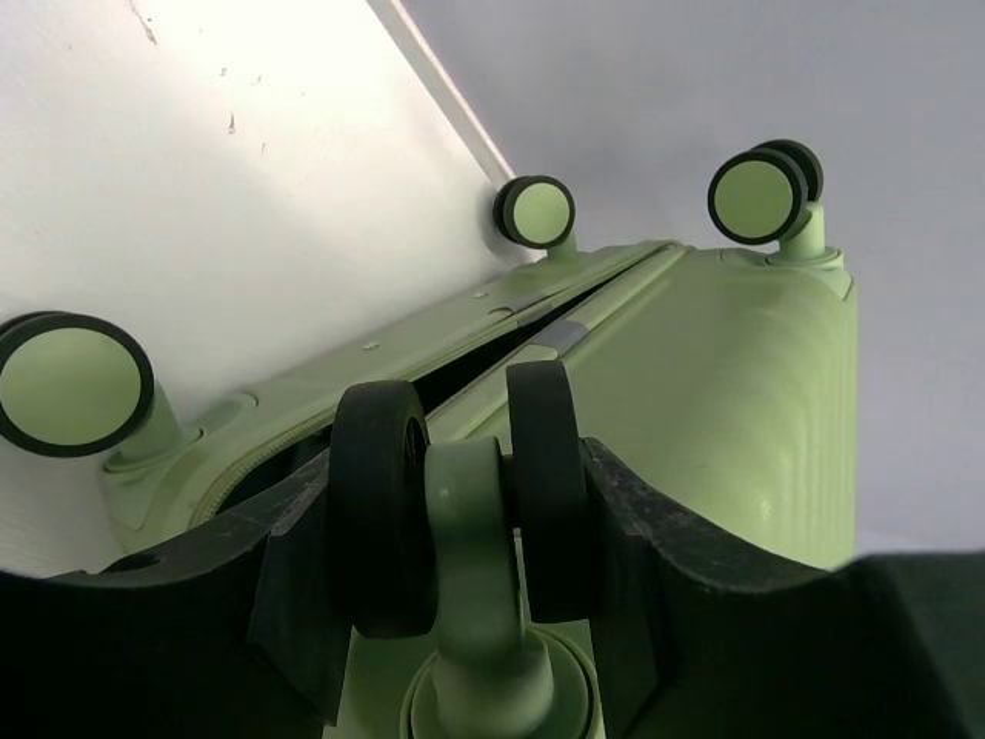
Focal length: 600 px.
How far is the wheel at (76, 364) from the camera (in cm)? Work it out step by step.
Physical span ≈ 5.6 cm
Edge pixels: (76, 314), (76, 456)
Span in the image = 456 - 314 = 142 px
Depth = focal length × physical span / span in the image = 600 × 5.6 / 142 = 23.7 cm
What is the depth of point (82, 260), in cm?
26.5
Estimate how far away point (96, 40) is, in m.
0.266
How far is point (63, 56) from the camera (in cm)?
25.6
